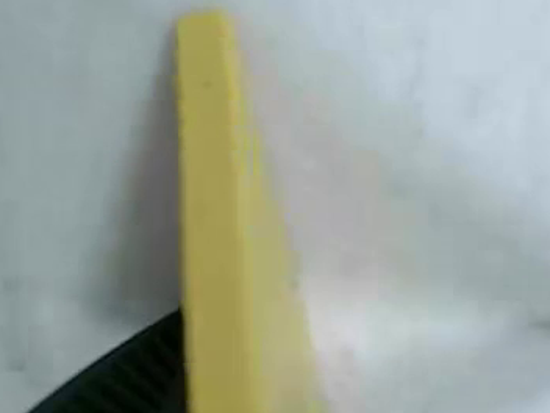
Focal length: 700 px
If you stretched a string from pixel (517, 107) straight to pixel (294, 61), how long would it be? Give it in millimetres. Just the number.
37

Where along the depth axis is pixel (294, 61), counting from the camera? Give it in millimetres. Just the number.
112

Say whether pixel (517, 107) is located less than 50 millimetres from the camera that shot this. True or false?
False

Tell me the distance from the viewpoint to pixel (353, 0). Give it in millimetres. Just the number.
109

